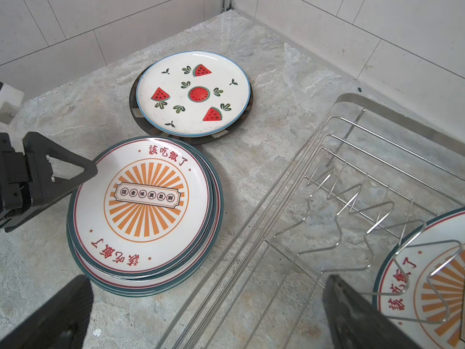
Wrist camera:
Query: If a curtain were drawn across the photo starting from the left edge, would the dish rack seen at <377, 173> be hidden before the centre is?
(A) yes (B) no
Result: B
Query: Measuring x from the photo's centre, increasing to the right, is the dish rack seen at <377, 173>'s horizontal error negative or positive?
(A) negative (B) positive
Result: B
